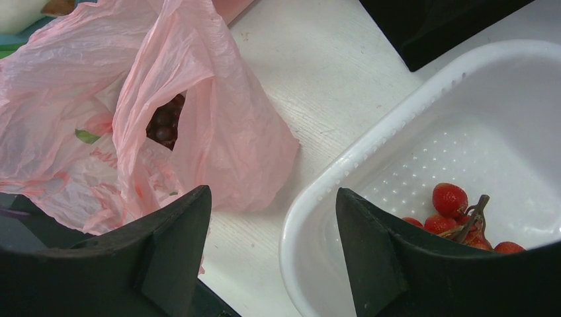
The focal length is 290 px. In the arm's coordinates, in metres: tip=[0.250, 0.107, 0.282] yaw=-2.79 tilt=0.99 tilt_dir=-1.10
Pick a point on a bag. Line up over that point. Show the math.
Bag: pixel (79, 174)
Going straight down, the gripper lands at: (298, 191)
Gap right in the picture ≈ -0.274 m
Gap up in the picture ≈ 0.019 m
Picture right, in the arm's axes = (cos(yaw), sin(yaw)) = (cos(-2.79), sin(-2.79)) = (-0.939, -0.344)
Picture up, in the arm's axes = (-sin(yaw), cos(yaw)) = (0.344, -0.939)
Move = gap right × picture right + gap up × picture up = -0.274 × (-0.939, -0.344) + 0.019 × (0.344, -0.939) = (0.264, 0.076) m
Goal = tip + move = (0.250, 0.107) + (0.264, 0.076) = (0.514, 0.183) m
Length of the move = √(0.264² + 0.076²) = 0.275 m
Lined up before the move (within 0.02 m)? 0.275 ≥ 0.02, so no
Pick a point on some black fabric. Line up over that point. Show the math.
Black fabric: pixel (425, 26)
Going straight down, the gripper lands at: (298, 191)
Gap right in the picture ≈ 0.144 m
Gap up in the picture ≈ 0.191 m
Picture right, in the arm's axes = (cos(yaw), sin(yaw)) = (cos(-2.79), sin(-2.79)) = (-0.939, -0.344)
Picture up, in the arm's axes = (-sin(yaw), cos(yaw)) = (0.344, -0.939)
Move = gap right × picture right + gap up × picture up = 0.144 × (-0.939, -0.344) + 0.191 × (0.344, -0.939) = (-0.070, -0.229) m
Goal = tip + move = (0.250, 0.107) + (-0.070, -0.229) = (0.180, -0.122) m
Length of the move = √((-0.070)² + (-0.229)²) = 0.239 m
Lined up before the move (within 0.02 m)? 0.239 ≥ 0.02, so no
